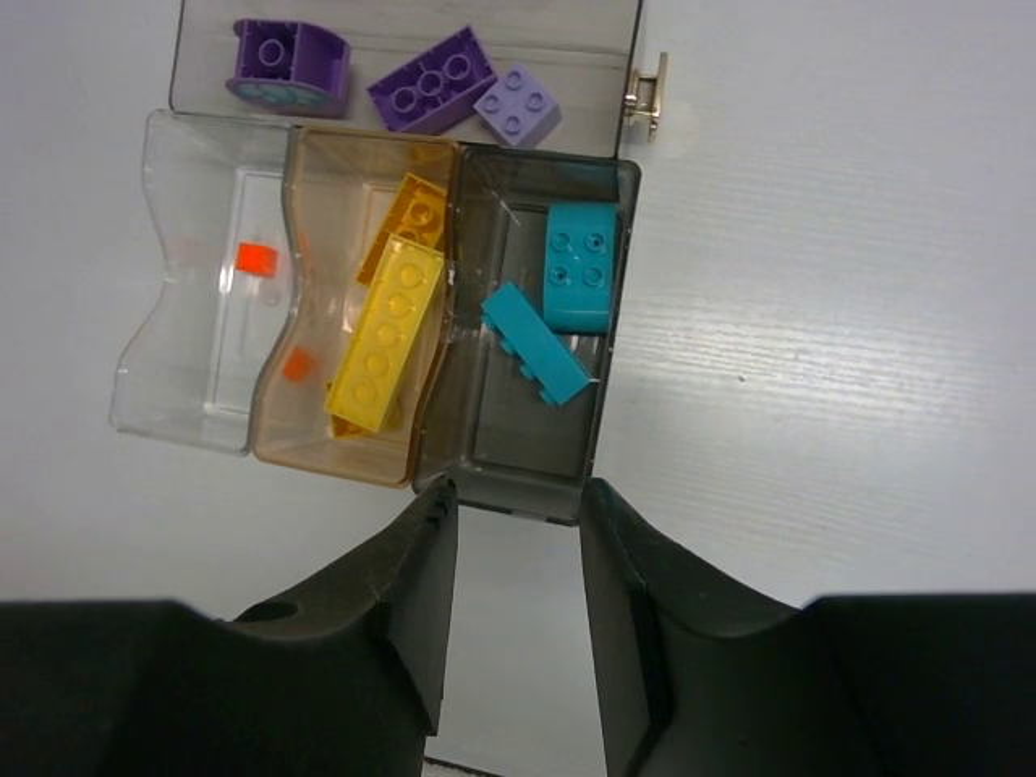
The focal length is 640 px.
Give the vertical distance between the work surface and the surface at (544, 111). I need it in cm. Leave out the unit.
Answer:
2.1
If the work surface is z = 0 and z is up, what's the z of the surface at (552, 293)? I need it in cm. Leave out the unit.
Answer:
4.0
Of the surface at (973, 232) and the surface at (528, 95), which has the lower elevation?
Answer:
surface at (973, 232)
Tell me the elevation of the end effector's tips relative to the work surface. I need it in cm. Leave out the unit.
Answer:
19.0
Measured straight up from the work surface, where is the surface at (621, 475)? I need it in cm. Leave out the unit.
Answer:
0.0
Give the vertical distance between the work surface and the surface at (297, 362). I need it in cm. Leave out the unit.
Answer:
4.0
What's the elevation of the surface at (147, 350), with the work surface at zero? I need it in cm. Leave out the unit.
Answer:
4.7
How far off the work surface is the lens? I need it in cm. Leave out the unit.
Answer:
33.6
